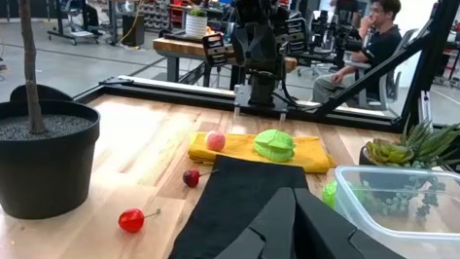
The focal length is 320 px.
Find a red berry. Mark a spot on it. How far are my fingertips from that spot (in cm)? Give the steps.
Where the fingertips would meet: pixel (298, 205), depth ~ 11.0 cm
Red berry: pixel (132, 216), depth ~ 32.5 cm
Forward = object depth - fingertip depth = 32.5 - 11.0 = 21.5 cm
Right of the fingertips ~ -15.2 cm
Down from the fingertips ~ 5.0 cm
Straight-line distance = sqrt(forward**2 + right**2 + down**2) = sqrt(21.5**2 + (-15.2)**2 + 5.0**2) = 26.8 cm
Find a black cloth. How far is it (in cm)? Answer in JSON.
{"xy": [244, 184], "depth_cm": 43.7}
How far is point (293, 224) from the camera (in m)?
0.08
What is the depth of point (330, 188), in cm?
41.6
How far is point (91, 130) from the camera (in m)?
0.32
